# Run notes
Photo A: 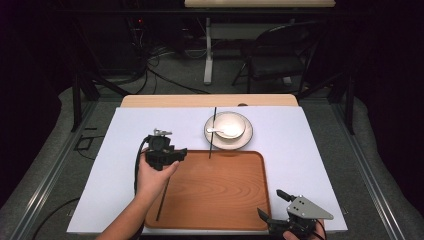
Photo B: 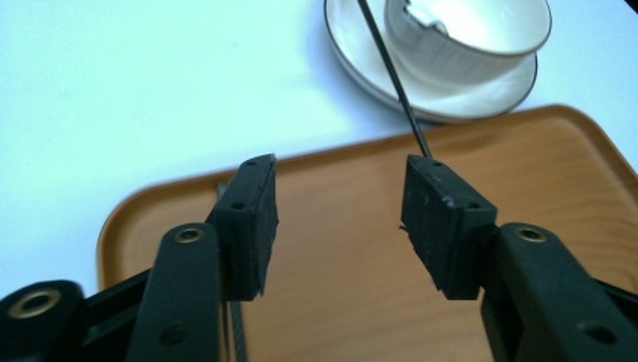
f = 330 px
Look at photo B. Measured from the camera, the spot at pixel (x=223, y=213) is 7.6 cm away.
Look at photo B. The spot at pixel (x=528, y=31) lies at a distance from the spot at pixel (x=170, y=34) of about 26.4 cm.
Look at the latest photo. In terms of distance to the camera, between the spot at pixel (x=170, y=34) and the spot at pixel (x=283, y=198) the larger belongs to the spot at pixel (x=170, y=34).
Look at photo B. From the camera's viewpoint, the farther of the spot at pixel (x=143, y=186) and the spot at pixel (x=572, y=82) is the spot at pixel (x=572, y=82).
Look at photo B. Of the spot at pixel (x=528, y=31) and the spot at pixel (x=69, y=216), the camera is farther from the spot at pixel (x=528, y=31).
